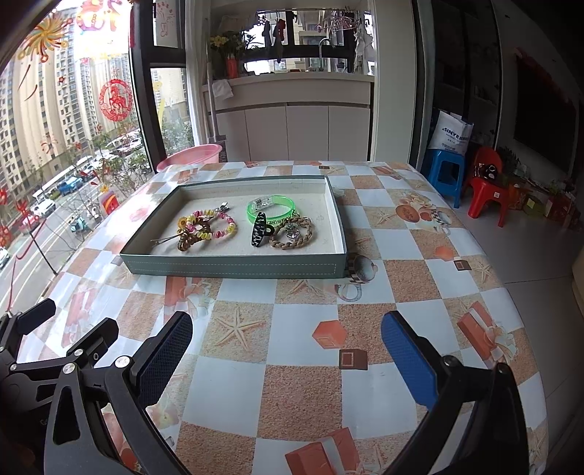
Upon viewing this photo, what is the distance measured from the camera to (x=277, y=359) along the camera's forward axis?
0.583 ft

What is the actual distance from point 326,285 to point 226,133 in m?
1.565

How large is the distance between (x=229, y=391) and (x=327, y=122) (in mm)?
1567

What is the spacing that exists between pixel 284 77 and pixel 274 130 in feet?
1.316

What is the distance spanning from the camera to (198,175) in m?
0.520

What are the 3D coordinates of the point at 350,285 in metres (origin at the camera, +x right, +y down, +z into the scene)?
(0.071, 0.039, 0.235)

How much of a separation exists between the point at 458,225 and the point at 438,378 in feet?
1.152

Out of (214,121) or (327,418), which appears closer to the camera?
(327,418)

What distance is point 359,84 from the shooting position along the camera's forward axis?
111.5cm

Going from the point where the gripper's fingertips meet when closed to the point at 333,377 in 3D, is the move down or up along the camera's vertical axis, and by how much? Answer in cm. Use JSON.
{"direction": "down", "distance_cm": 6.9}

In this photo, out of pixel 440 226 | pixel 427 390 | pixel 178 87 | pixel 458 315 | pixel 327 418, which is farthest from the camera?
pixel 178 87

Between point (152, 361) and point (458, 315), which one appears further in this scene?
point (458, 315)

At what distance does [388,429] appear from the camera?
0.118 metres

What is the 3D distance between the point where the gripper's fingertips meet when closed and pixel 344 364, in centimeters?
8.8

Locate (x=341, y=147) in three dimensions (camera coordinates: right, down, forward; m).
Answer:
(0.396, -0.722, 1.446)

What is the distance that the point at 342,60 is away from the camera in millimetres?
1420

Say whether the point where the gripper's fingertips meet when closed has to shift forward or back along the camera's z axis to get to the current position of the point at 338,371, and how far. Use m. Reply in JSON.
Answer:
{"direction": "forward", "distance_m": 0.036}

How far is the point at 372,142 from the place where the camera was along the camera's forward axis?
1.342 metres

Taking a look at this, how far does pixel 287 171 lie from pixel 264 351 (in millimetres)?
405

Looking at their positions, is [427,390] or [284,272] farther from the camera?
[284,272]

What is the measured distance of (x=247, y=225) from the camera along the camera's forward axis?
1.071 feet

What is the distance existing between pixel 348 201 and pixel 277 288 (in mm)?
219

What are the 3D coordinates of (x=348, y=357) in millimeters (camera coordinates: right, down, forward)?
(54, 93, 174)

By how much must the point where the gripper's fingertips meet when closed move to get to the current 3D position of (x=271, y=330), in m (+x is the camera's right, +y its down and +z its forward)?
(-0.015, 0.039, 0.071)

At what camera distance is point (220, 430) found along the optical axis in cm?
12.7

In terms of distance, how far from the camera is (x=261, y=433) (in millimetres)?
127

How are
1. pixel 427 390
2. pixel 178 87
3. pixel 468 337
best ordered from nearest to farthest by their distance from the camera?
1. pixel 427 390
2. pixel 468 337
3. pixel 178 87
